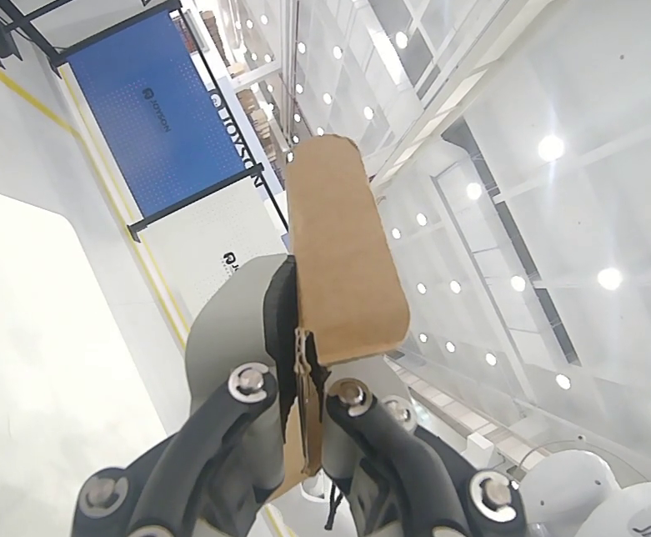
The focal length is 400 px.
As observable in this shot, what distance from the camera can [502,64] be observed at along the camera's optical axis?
451.1 centimetres

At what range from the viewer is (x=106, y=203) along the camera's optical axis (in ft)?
9.386

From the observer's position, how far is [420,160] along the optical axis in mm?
6359

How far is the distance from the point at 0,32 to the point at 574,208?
5.238 meters

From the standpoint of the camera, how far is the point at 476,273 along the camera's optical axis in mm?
6339

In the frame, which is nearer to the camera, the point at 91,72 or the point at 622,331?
the point at 91,72

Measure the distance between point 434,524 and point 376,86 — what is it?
20.060 ft

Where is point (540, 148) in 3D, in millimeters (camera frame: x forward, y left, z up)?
(4592, -2396, 1331)

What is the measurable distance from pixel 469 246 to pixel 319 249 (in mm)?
6592

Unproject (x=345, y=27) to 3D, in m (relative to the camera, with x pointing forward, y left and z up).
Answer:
(5.409, -0.263, 3.184)

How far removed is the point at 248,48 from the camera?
5.944 metres

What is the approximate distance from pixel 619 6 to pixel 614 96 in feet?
2.413

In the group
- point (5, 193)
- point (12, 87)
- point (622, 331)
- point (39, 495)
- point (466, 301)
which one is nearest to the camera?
point (39, 495)

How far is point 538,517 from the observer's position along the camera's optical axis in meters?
0.482

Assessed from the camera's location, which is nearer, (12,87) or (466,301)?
(12,87)

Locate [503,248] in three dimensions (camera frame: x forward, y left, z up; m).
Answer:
(5.783, -2.511, 0.274)

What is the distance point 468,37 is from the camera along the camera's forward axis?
428.7 centimetres

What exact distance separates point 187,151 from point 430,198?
4.352m

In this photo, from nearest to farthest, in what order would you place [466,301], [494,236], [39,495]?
[39,495] < [494,236] < [466,301]

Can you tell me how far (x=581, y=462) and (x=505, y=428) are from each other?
6.836 meters

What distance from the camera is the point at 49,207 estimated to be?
6.447ft

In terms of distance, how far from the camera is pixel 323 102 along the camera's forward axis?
6.759 metres

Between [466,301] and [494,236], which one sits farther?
[466,301]
